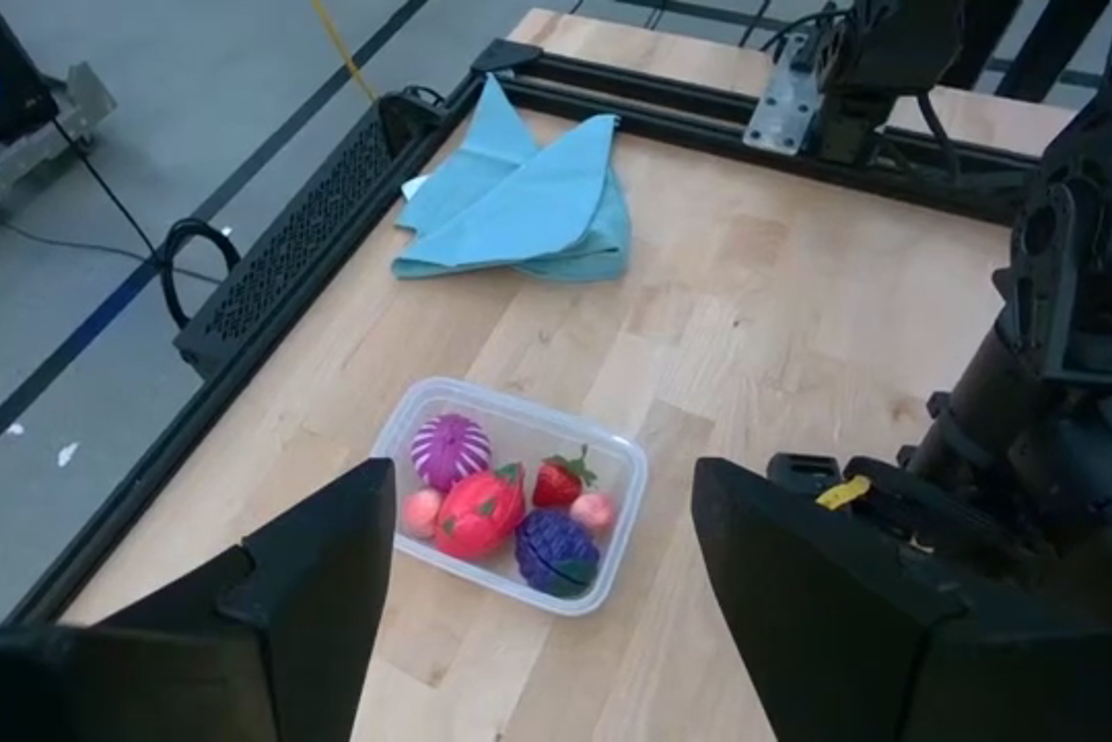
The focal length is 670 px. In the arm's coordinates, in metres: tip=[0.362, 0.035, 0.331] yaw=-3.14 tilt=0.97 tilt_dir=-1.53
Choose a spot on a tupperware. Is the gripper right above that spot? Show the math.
Tupperware: pixel (627, 473)
Where the gripper would land: below the image
Offset right in the image ≈ 0.062 m
Offset up in the image ≈ 0.160 m
Image right, in the arm's axes = (cos(yaw), sin(yaw)) = (cos(-3.14), sin(-3.14)) = (-1.000, -0.002)
Image up, in the arm's axes = (-sin(yaw), cos(yaw)) = (0.002, -1.000)
Move = offset right · image right + offset up · image up = 0.062 · (-1.000, -0.002) + 0.160 · (0.002, -1.000) = (-0.062, -0.160) m
New position = tip + move = (0.362, 0.035) + (-0.062, -0.160) = (0.300, -0.125) m
Distance to move = √((-0.062)² + (-0.160)²) = 0.172 m
Lined up (within 0.02 m)? 0.172 ≥ 0.02, so no
